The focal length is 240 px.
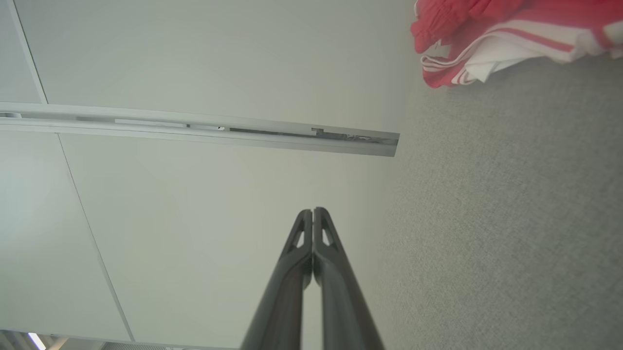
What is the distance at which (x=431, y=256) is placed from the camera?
0.812 ft

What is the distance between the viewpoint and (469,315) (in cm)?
18.5

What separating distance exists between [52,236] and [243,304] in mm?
777

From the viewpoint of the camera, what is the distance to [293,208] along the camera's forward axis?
2.560 ft

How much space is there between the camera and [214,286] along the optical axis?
0.948 metres

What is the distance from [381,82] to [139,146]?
2.372 ft

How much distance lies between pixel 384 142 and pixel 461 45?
0.504 meters

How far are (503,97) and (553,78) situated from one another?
39 millimetres

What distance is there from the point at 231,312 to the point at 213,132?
2.464ft

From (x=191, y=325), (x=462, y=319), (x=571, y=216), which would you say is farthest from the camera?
(x=191, y=325)

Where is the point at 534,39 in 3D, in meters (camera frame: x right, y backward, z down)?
(0.131, -0.132, -0.091)

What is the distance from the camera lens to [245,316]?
1009 mm

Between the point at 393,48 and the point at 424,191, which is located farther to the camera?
the point at 393,48

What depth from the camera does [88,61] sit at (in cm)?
61.9

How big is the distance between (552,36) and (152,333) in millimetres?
1482

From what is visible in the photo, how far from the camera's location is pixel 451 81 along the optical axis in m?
0.208

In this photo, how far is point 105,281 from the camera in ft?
3.182

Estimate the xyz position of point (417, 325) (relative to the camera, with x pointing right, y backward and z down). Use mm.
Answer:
(120, -266, 148)

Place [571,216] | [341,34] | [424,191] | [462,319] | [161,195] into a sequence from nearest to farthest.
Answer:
[571,216] → [462,319] → [424,191] → [341,34] → [161,195]

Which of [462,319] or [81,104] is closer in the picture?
[462,319]

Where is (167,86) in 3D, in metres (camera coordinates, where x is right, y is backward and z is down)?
(-0.390, -0.645, -0.296)

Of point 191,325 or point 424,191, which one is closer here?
point 424,191

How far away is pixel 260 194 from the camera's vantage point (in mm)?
769
